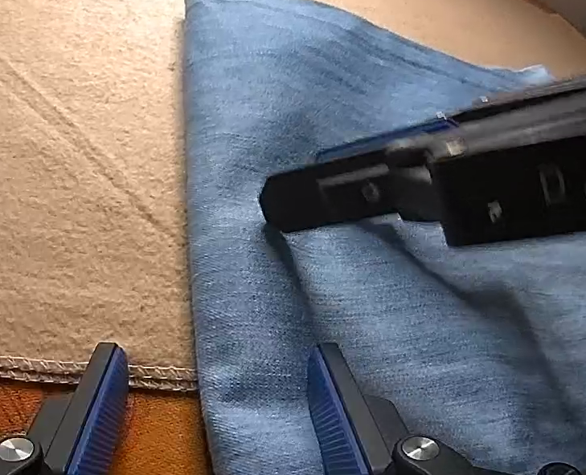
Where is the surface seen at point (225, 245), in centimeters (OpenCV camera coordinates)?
(-1.8, 0.2, 12.8)

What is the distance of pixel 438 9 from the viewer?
35.1 centimetres

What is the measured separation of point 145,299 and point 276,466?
5.8 centimetres

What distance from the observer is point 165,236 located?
14.2 centimetres

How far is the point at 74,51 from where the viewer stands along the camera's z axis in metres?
0.18

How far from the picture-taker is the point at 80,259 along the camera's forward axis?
0.13m

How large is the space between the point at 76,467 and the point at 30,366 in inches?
1.88

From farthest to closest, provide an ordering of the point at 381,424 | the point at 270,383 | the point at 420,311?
the point at 420,311
the point at 270,383
the point at 381,424

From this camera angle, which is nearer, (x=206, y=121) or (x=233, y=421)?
(x=233, y=421)

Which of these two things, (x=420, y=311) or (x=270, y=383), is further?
(x=420, y=311)

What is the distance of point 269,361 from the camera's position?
0.11m

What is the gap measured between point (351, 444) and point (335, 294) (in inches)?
2.27

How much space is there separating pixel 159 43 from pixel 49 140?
0.07 meters

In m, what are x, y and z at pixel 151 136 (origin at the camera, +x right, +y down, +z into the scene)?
(-0.049, -0.035, 0.163)

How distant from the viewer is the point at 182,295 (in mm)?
131

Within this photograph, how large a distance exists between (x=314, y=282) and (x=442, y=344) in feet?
0.14

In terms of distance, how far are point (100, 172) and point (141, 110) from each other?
34mm

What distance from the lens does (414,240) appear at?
15.8 cm

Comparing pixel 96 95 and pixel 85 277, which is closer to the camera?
pixel 85 277

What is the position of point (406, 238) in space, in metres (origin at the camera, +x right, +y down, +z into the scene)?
(0.037, 0.000, 0.157)

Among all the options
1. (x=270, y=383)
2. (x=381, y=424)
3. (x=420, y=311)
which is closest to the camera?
(x=381, y=424)

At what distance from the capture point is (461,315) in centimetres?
14.5

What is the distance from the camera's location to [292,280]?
129 mm
